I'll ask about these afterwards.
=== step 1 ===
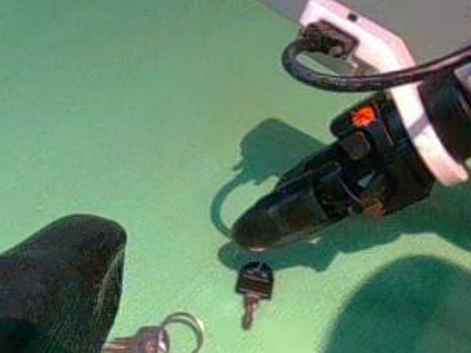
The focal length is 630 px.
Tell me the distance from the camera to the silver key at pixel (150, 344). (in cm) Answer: Seen from the camera, the silver key at pixel (150, 344) lies at a depth of 30.4 cm.
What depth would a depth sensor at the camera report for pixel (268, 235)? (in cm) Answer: Relative to the camera, pixel (268, 235) sits at a depth of 32.9 cm.
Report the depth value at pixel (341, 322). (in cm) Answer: Seen from the camera, pixel (341, 322) lies at a depth of 33.0 cm.
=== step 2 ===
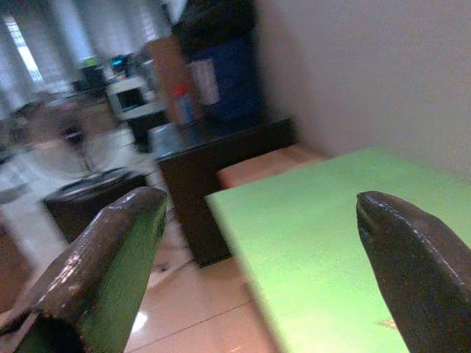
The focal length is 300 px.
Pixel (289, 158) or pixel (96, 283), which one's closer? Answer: In this photo, of pixel (96, 283) and pixel (289, 158), the one closer to the camera is pixel (96, 283).
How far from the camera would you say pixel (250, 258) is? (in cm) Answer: Looking through the camera, pixel (250, 258) is about 48.4 cm away.
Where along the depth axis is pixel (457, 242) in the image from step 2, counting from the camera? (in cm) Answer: Pixel (457, 242) in the image from step 2 sits 6.9 cm from the camera.
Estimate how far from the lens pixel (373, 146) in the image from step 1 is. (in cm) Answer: Looking through the camera, pixel (373, 146) in the image from step 1 is about 31.3 cm away.
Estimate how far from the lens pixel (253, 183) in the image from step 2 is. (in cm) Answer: Seen from the camera, pixel (253, 183) in the image from step 2 lies at a depth of 73.0 cm.
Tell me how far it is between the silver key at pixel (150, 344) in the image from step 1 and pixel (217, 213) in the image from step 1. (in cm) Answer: The distance separating the silver key at pixel (150, 344) in the image from step 1 and pixel (217, 213) in the image from step 1 is roughly 9.4 cm.
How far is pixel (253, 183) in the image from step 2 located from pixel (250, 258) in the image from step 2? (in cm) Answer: The Euclidean distance from pixel (253, 183) in the image from step 2 to pixel (250, 258) in the image from step 2 measures 27.3 cm.
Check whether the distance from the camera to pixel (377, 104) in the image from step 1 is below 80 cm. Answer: Yes
